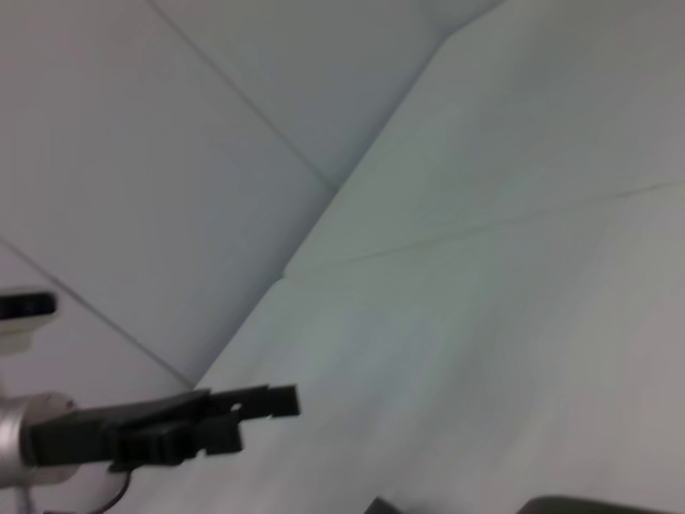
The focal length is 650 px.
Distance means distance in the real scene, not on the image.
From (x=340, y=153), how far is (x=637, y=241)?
0.681 metres

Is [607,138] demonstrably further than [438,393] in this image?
Yes

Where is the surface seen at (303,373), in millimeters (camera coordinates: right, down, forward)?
(-45, 114, 651)

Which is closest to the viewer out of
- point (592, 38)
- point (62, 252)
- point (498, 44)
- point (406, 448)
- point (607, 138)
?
point (406, 448)

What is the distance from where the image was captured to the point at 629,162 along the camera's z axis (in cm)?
50.2

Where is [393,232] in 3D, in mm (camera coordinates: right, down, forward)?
(51, -31, 739)

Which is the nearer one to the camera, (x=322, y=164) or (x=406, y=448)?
(x=406, y=448)

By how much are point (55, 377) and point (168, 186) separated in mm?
286

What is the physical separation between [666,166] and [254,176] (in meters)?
0.628

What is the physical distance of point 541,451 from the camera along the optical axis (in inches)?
14.27

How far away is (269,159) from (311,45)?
0.679 ft

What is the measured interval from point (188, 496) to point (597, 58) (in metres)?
0.605

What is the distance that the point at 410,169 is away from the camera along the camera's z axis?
0.846 m

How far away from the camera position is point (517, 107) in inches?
28.98

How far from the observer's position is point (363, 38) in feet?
3.613

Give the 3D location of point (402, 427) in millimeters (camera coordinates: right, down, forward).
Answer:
(39, 121, 467)

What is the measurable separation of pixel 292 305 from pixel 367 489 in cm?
38.6

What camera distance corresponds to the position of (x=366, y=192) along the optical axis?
36.00 inches

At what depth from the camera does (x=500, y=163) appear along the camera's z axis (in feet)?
2.183

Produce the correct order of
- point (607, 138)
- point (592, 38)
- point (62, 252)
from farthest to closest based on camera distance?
point (62, 252)
point (592, 38)
point (607, 138)

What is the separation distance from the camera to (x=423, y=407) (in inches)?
18.37

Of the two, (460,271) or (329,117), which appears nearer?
(460,271)

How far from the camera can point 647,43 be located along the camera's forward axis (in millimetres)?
620
